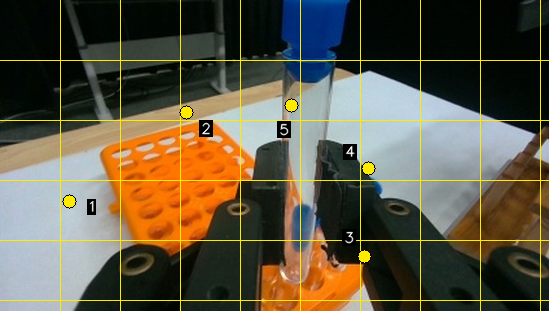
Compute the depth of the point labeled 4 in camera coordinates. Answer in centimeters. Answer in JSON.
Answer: {"estimate_cm": 36.5}
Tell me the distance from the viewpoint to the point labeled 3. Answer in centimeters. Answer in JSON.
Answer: {"estimate_cm": 8.0}
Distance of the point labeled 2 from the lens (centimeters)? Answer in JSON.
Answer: {"estimate_cm": 48.9}
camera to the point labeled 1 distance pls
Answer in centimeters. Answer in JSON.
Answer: {"estimate_cm": 28.3}
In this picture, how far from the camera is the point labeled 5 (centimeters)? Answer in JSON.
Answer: {"estimate_cm": 7.0}
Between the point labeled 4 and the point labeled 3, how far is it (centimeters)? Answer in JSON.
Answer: {"estimate_cm": 30.1}
